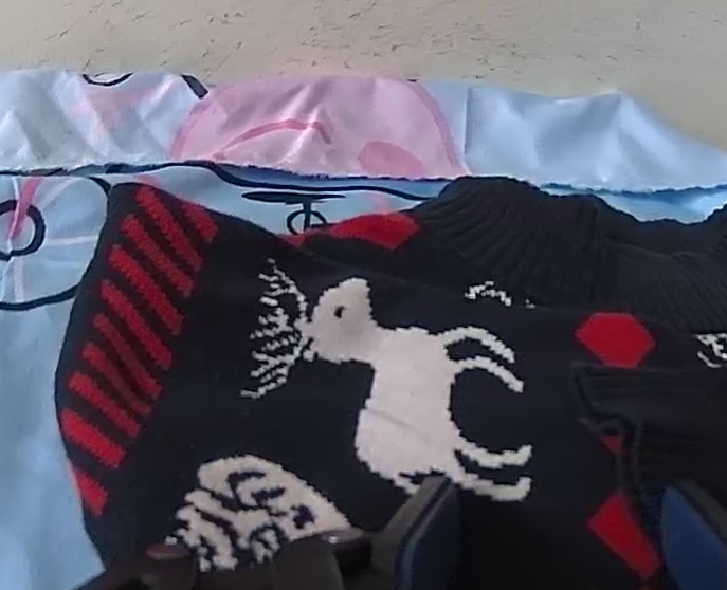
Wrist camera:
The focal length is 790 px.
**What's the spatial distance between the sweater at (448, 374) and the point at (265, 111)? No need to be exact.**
161 millimetres

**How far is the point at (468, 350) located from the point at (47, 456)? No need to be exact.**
111 millimetres

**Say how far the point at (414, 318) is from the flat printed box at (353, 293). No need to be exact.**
flat printed box not found

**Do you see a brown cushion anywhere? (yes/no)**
no

